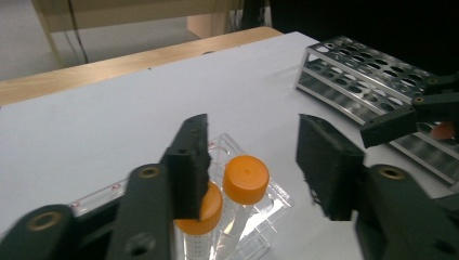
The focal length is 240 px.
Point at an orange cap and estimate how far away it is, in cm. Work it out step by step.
Pixel: (246, 177)
Endpoints: (239, 203), (251, 156)
Size in the image = √((251 − 239)² + (203 − 156)²) = 49 px
Real size ≈ 2.2 cm
Distance = focal length × real size / size in the image = 240 × 2.2 / 49 = 10.8 cm
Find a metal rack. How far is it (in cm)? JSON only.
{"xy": [377, 86], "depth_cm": 29.1}
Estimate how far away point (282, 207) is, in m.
0.152
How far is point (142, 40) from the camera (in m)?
2.035
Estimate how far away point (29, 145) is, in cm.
25.2
